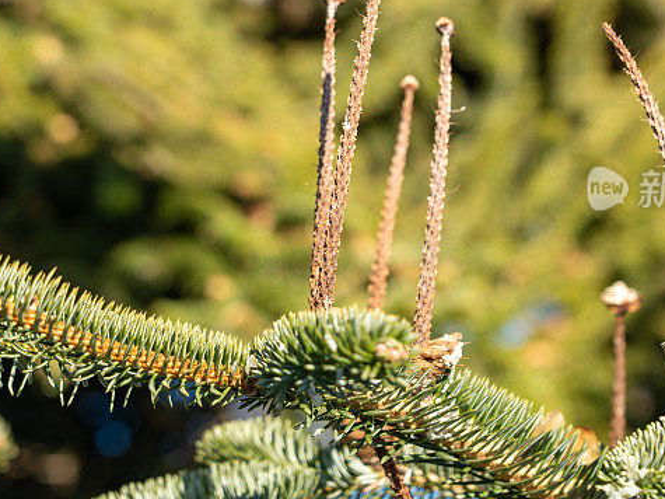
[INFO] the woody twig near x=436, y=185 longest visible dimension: 8 centimetres
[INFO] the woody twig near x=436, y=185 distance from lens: 25 centimetres
